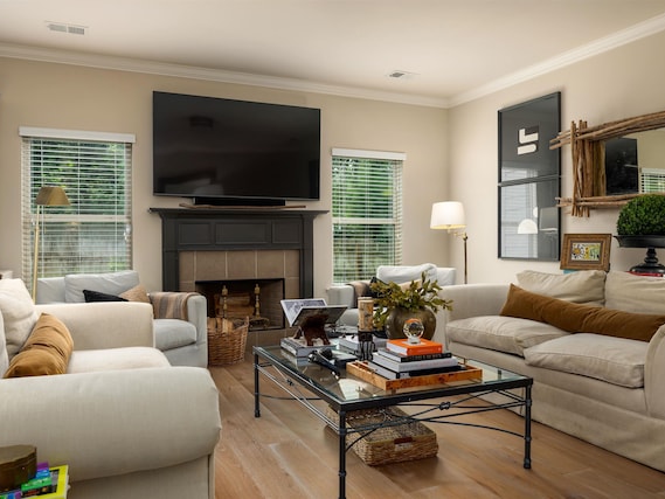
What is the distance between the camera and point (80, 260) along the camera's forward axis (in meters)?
4.73

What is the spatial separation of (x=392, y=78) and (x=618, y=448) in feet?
13.0

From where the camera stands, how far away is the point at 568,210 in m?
4.72

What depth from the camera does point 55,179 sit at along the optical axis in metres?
4.64

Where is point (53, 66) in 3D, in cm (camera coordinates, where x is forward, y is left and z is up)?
(457, 236, 155)

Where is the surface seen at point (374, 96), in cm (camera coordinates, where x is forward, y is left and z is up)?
(582, -45, 164)

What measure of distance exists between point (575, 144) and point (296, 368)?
10.8ft

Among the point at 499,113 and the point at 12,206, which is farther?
the point at 499,113

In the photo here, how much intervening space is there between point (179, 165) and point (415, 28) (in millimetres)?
2350

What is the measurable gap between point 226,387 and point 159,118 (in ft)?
8.24

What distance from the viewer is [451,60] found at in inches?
192

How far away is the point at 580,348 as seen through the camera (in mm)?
2778

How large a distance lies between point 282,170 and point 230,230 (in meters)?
0.81

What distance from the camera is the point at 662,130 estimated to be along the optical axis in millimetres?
3992

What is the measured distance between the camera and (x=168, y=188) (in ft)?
16.0

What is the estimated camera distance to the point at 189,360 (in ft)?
13.0

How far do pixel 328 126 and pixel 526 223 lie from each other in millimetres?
2194

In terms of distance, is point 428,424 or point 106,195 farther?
point 106,195

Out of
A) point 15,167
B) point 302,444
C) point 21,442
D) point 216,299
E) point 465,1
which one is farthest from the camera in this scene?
point 216,299

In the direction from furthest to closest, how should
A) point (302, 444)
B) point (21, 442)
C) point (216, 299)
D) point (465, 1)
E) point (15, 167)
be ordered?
point (216, 299) > point (15, 167) > point (465, 1) > point (302, 444) > point (21, 442)

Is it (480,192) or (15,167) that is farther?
(480,192)

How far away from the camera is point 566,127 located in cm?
480

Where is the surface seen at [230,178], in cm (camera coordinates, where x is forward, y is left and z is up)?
(512, 96, 67)
